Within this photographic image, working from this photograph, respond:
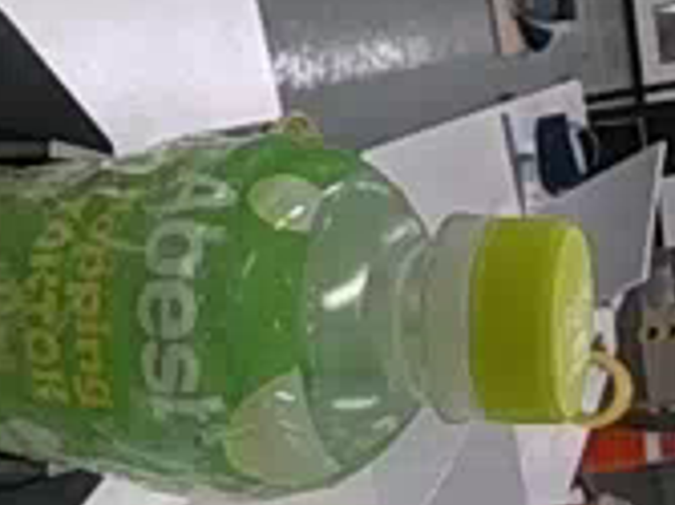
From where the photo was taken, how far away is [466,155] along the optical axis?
3.418ft

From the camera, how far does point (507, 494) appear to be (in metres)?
0.38

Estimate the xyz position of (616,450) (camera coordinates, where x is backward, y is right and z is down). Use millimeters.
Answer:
(-4370, 1458, 1037)

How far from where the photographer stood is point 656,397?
7.96 metres

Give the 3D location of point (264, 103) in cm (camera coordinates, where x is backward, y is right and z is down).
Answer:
(-39.6, -3.0, -6.5)

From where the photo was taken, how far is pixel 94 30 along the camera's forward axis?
0.998 feet

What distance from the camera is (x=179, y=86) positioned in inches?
13.46

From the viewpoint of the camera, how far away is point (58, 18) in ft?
0.95

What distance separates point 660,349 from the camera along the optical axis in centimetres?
781.3

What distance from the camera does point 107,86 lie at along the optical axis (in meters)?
0.31

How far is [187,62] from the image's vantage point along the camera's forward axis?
349 mm
